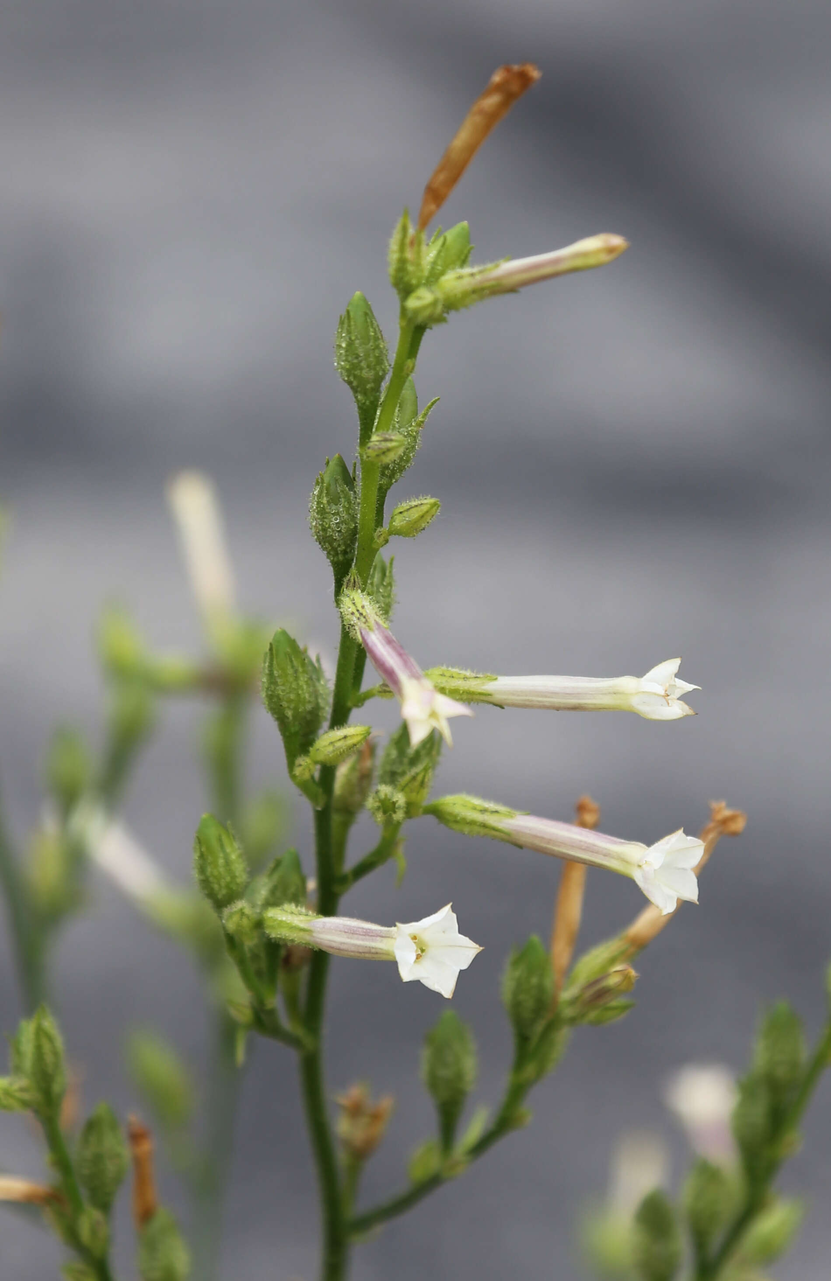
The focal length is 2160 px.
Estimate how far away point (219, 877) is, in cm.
23.2
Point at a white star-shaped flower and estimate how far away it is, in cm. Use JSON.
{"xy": [433, 951], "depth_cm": 21.6}
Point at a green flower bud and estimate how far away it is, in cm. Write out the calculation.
Location: (361, 359)
Edge pixels: (355, 294), (368, 434)
Apparent size = √((368 - 355)² + (434 - 294)²) = 141 px
Actual size ≈ 1.4 cm
Distance = focal length × actual size / apparent size = 2160 × 1.4 / 141 = 21.4 cm
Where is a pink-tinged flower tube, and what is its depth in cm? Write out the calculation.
Location: (583, 847)
Edge pixels: (429, 803), (696, 880)
Apparent size = √((696 - 429)² + (880 - 803)²) = 278 px
Actual size ≈ 2.9 cm
Distance = focal length × actual size / apparent size = 2160 × 2.9 / 278 = 22.5 cm
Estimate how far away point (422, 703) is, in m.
0.20
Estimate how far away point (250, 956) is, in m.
0.24
